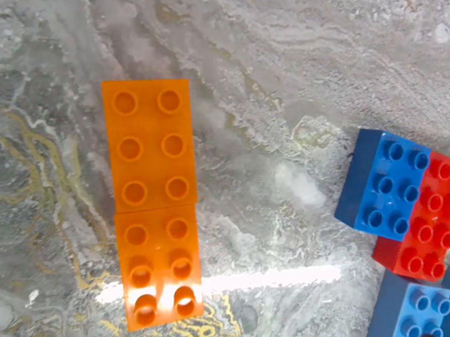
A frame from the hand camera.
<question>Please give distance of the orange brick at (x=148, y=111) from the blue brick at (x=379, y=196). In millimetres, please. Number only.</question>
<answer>114</answer>
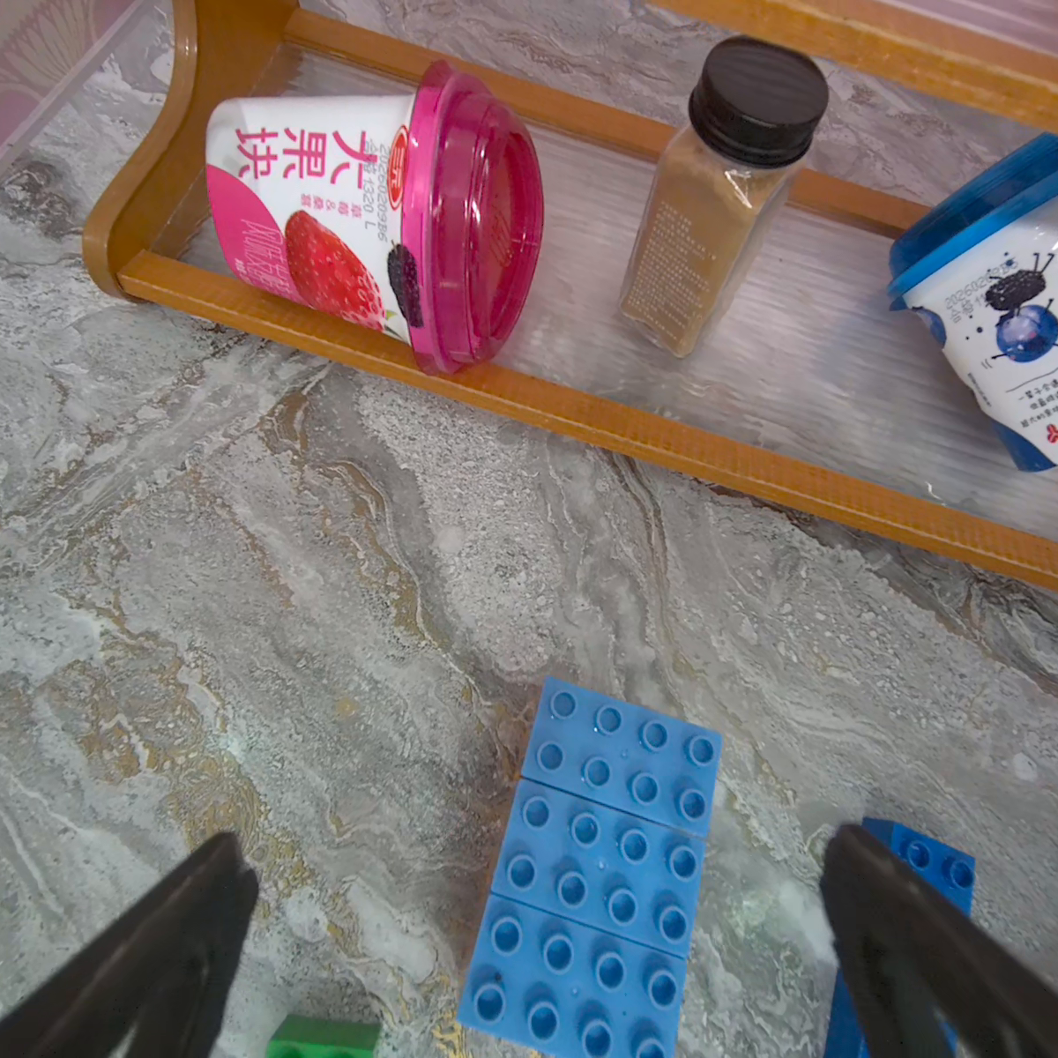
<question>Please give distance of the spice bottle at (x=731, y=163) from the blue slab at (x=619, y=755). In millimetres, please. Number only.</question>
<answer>187</answer>
